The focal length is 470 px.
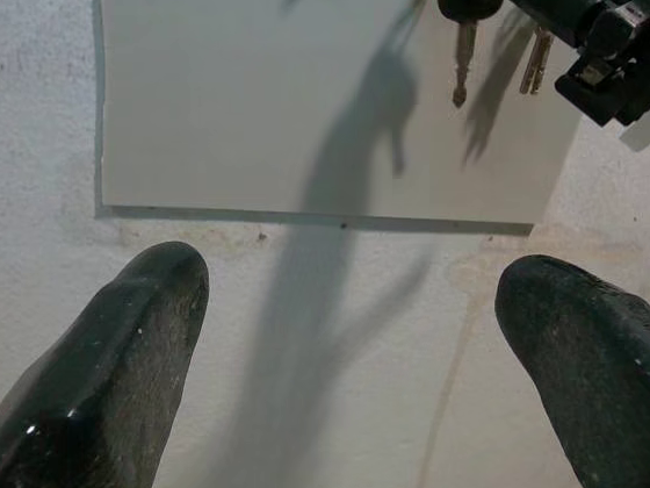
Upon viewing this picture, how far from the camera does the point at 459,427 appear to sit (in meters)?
0.438

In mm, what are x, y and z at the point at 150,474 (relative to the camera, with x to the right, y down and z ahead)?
(-28, 37, 75)

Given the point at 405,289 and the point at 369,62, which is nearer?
the point at 369,62

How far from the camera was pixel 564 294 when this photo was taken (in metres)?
0.082

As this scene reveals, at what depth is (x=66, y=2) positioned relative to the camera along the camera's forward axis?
215mm

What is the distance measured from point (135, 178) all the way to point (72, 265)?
6.5cm

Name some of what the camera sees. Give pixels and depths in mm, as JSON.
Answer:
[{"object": "keys", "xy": [459, 63], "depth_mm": 279}]

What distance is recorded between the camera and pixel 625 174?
1.171ft

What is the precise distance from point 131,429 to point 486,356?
0.386 m

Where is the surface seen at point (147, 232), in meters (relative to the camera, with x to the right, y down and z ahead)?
(-0.104, -0.006, 0.275)

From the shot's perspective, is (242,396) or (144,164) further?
(242,396)

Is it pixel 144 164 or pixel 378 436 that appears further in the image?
pixel 378 436

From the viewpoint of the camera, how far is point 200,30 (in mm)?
234

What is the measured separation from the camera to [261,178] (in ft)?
0.917

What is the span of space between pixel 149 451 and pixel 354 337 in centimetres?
29.1

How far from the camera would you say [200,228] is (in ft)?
0.932

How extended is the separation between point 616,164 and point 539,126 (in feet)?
0.280

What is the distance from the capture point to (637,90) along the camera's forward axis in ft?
0.586
